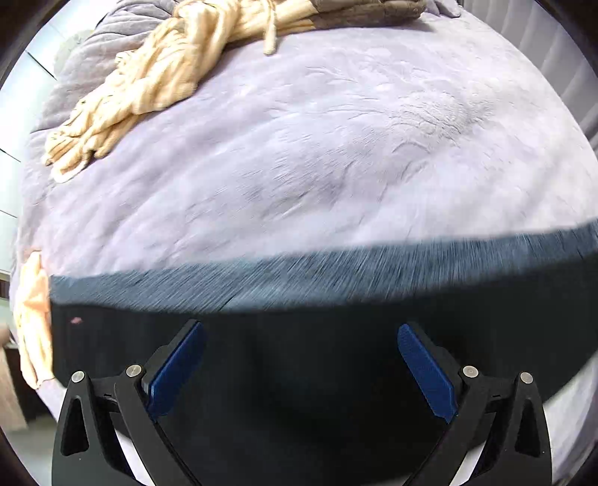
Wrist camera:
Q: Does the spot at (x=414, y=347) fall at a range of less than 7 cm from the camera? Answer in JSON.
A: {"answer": false}
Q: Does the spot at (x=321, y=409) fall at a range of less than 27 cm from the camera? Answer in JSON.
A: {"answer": true}
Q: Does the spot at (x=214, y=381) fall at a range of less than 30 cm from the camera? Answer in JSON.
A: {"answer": true}
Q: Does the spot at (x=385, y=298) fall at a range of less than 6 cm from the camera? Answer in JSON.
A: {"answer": false}
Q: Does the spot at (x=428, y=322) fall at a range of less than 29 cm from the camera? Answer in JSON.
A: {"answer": true}
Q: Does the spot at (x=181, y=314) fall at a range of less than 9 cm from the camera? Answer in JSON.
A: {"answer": false}
